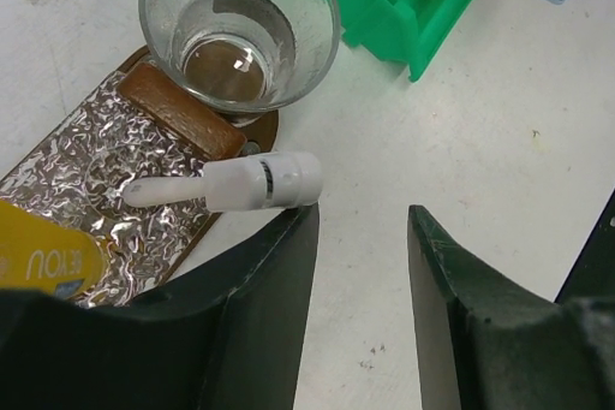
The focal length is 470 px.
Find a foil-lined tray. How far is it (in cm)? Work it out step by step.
Location: (71, 182)
Opposite edges: (50, 134), (174, 266)
Size in pixels = √((174 - 50)² + (266 - 134)²) = 181 px
Actual size ≈ 7.8 cm
Distance from the camera = focal length × actual size / size in pixels = 470 × 7.8 / 181 = 20.3 cm
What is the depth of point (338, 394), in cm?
33.1
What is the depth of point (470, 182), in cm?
39.7
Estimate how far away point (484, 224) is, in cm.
39.8
